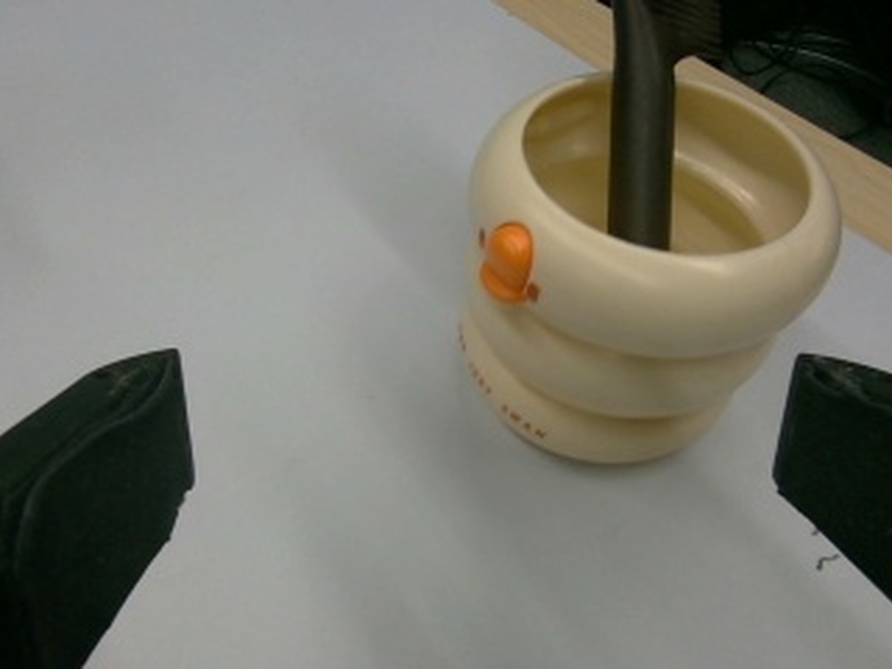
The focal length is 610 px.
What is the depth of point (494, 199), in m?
0.16
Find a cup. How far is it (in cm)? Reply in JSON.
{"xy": [634, 319], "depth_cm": 14.9}
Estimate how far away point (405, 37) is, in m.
0.39
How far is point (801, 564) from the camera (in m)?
0.20
